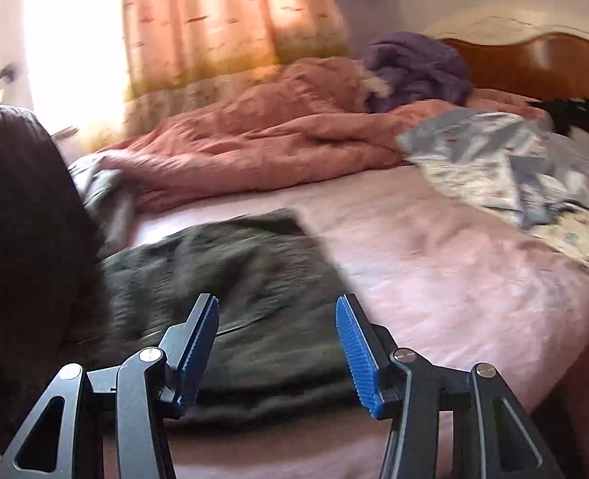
How far do you reckon the pink bed sheet at x=439, y=257 is from the dark grey-green pants at x=240, y=279? A rough figure will do.

about 21 cm

which one closer to camera, the pink bed sheet at x=439, y=257 or pixel x=308, y=72?

the pink bed sheet at x=439, y=257

Work out which of pixel x=295, y=327 and the dark grey-green pants at x=240, y=279 is closer to the camera.

pixel x=295, y=327

From this vantage point, how far off is pixel x=200, y=277? A rough figure will do.

about 24 cm

For the log: distance between pixel x=133, y=295 and pixel x=200, y=277? A rough figure will do.

about 7 cm

Depth check: is pixel x=143, y=372 in front of pixel x=487, y=205 from the camera's point of view?

yes

What is the distance between the camera and pixel x=133, y=295? A rough figure will do.

about 23 cm

For this image, determine the depth of pixel x=238, y=46. A rough figure will do.

about 113 cm

